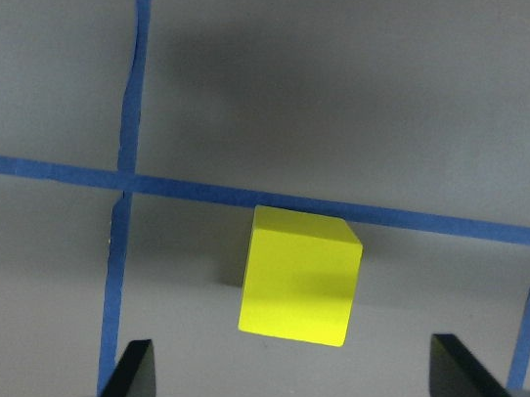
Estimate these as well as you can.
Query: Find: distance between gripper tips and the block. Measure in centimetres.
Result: 4.2 cm.
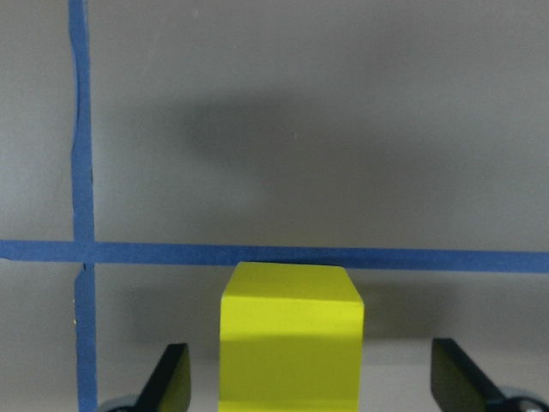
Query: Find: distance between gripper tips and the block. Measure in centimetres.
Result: 3.6 cm.
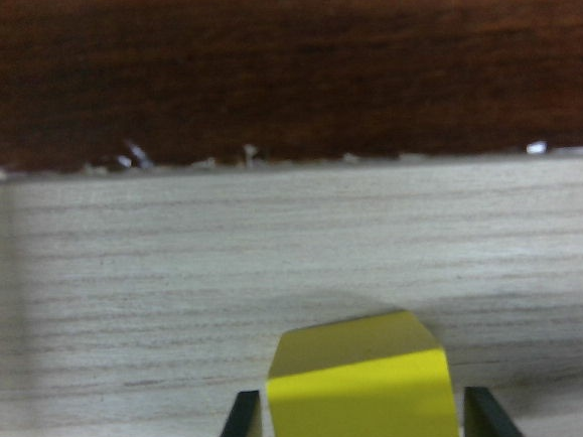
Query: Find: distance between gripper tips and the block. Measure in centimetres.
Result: 4.0 cm.
